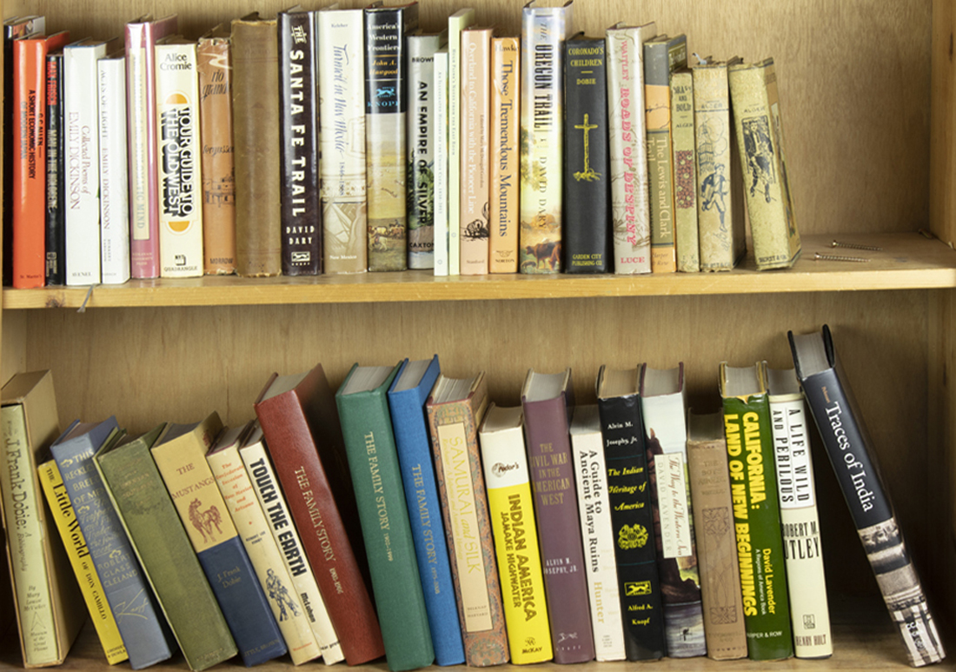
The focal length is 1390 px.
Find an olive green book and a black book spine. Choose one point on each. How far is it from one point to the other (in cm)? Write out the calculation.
Olive green book: pixel (757, 510), depth ≈ 119.7 cm
Black book spine: pixel (632, 526), depth ≈ 120.5 cm
Difference across the image ≈ 10.8 cm
Depth difference = 120.5 − 119.7 = 0.8 cm
Straight-line distance = √(difference across the image² + depth difference²) = √(10.8² + 0.8²) = 10.8 cm
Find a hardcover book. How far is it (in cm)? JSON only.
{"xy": [323, 502], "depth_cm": 121.0}
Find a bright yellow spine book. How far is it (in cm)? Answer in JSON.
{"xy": [82, 563], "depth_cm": 123.6}
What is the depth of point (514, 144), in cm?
117.3
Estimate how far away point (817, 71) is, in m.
1.276
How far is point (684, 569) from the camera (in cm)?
121.1
